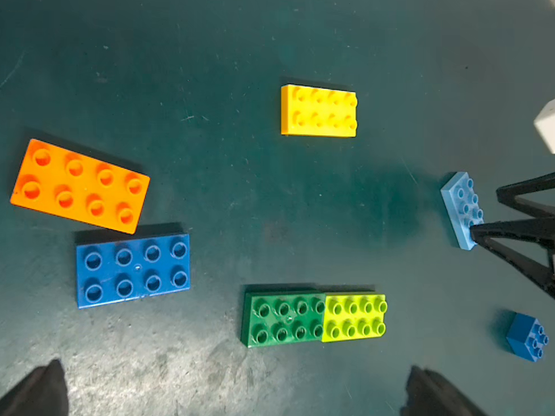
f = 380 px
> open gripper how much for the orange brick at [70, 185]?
1.3 inches
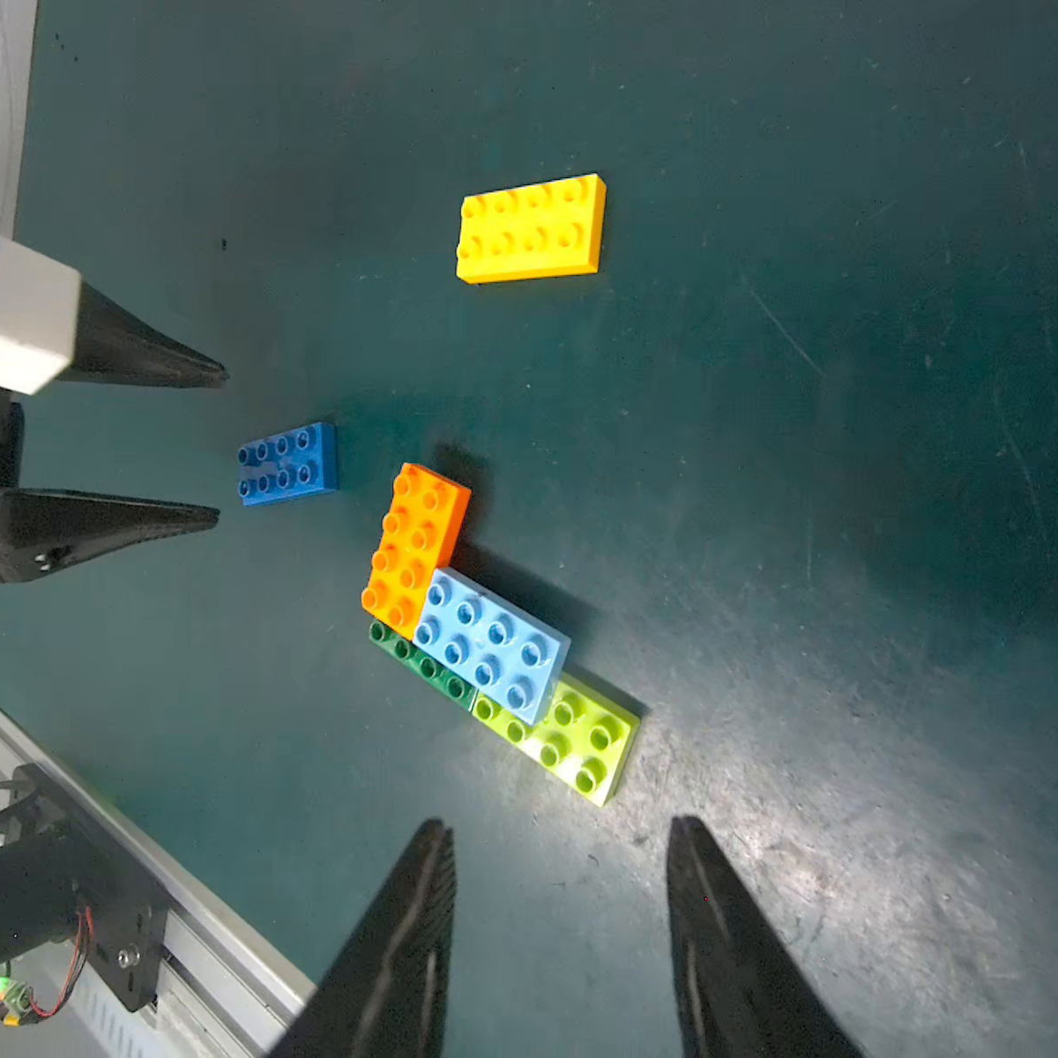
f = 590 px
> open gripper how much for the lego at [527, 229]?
1.4 inches
